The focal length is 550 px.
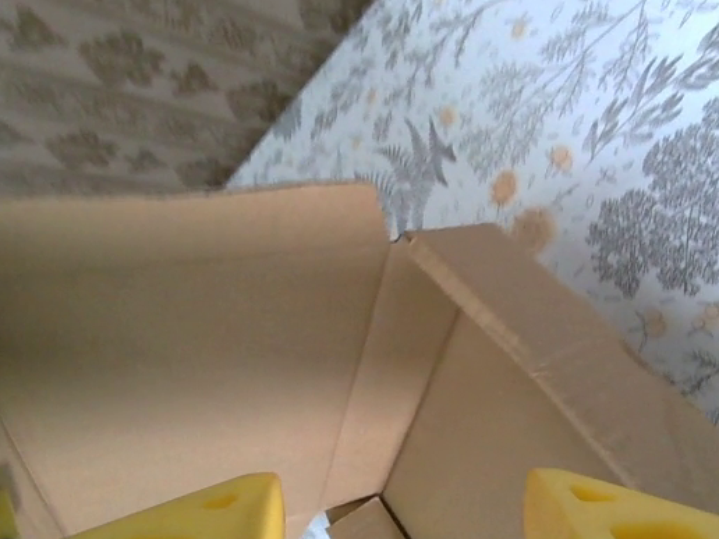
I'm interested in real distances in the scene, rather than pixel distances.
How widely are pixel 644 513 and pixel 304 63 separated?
55.5cm

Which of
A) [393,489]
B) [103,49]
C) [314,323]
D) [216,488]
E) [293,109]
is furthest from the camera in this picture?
[293,109]

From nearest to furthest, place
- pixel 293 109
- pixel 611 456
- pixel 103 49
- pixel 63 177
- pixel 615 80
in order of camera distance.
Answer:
pixel 611 456 → pixel 615 80 → pixel 103 49 → pixel 293 109 → pixel 63 177

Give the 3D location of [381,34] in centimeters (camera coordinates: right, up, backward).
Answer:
(1.9, 20.4, -47.9)

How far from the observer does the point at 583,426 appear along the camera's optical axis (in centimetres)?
16.0

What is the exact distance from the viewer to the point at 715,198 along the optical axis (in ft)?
0.877

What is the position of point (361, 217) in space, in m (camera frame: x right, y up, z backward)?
(0.001, 0.020, -0.214)

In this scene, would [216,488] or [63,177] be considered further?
[63,177]

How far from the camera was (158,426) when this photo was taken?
0.269 m

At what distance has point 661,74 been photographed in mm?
292

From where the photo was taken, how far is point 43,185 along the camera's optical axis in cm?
64.6

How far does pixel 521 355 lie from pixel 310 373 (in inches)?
5.03

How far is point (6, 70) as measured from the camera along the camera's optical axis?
0.494m

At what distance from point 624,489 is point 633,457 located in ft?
0.301

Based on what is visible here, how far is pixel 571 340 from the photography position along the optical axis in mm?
188

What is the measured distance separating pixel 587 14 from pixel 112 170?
1.751 ft

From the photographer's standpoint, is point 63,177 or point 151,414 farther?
point 63,177

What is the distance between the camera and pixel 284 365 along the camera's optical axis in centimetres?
26.2

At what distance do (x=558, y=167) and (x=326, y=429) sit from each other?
0.710 ft

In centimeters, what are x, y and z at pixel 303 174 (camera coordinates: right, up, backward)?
(-5.6, 9.6, -56.2)

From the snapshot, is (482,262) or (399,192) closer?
(482,262)

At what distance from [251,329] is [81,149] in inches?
18.64

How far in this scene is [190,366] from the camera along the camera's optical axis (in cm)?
23.9
